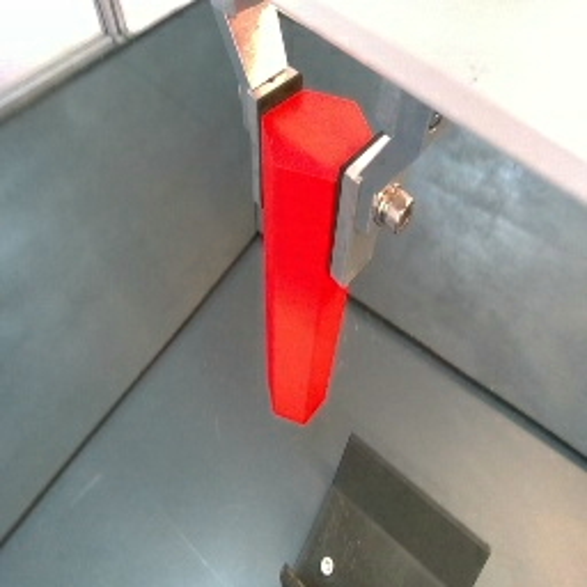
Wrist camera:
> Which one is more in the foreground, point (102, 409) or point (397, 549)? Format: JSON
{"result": "point (397, 549)"}
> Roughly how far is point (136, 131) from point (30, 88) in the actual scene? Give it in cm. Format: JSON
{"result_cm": 50.7}
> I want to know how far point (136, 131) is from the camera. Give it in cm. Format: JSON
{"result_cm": 37.6}
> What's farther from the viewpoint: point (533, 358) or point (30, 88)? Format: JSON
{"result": "point (30, 88)"}
